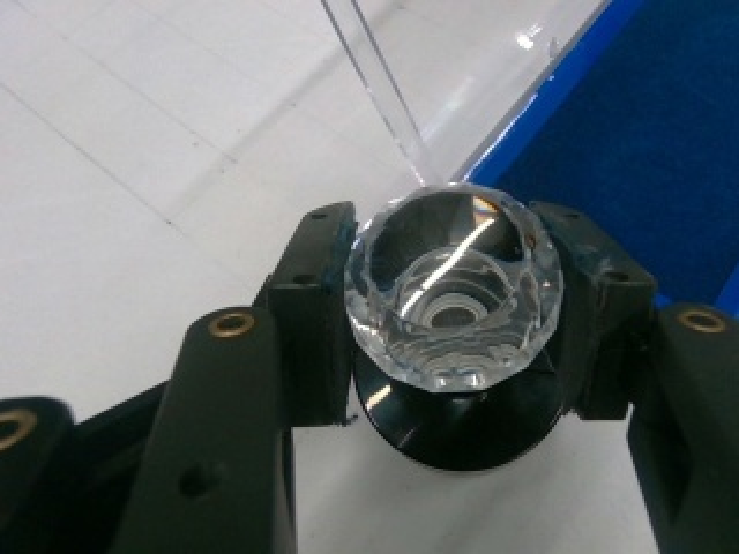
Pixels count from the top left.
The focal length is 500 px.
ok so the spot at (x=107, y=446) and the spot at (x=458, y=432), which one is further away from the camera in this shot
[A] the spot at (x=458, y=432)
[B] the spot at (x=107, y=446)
[A] the spot at (x=458, y=432)

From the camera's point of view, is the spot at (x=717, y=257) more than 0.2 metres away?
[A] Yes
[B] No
[B] No

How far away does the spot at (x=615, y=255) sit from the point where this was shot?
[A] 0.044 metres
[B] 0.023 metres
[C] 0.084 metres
[C] 0.084 metres

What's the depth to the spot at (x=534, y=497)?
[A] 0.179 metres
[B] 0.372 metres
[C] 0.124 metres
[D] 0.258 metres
[C] 0.124 metres

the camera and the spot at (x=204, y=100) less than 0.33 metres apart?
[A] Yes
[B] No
[A] Yes

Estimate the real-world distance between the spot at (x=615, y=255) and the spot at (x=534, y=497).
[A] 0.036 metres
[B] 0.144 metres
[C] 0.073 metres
[C] 0.073 metres

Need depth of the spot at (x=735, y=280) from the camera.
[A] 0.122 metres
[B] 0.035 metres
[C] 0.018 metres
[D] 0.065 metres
[A] 0.122 metres

